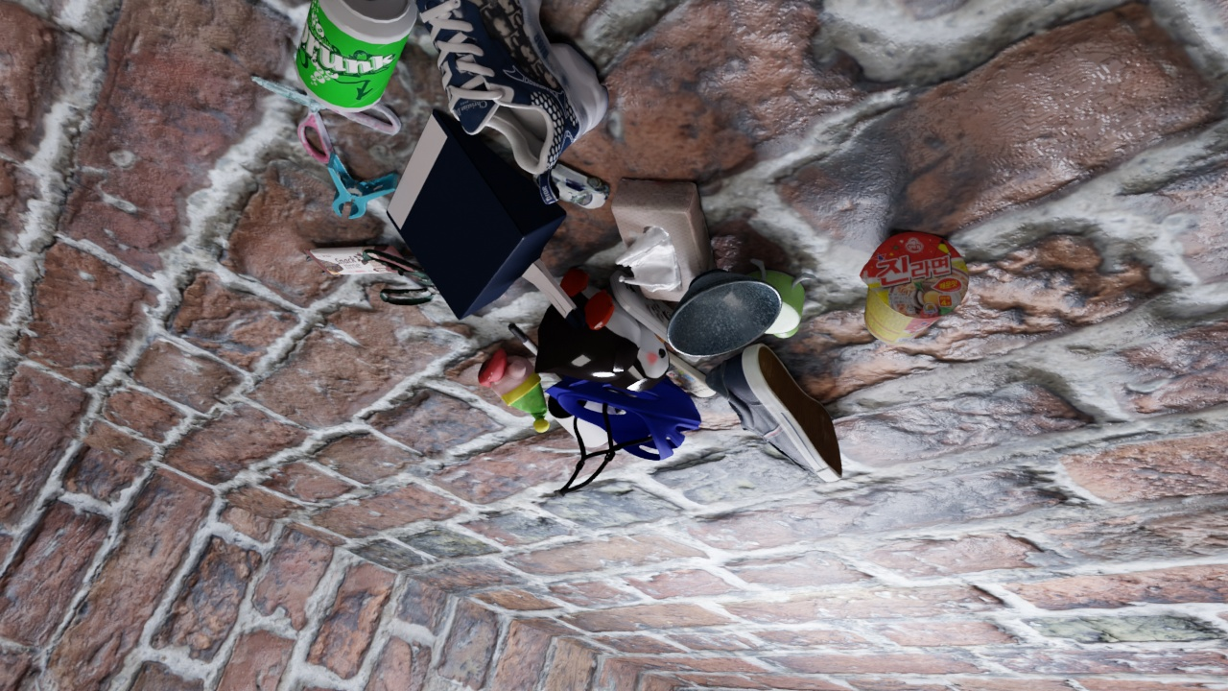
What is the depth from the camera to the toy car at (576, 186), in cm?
98.1
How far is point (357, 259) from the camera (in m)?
1.22
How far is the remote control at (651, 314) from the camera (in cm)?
112.3
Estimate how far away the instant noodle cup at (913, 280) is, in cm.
95.6
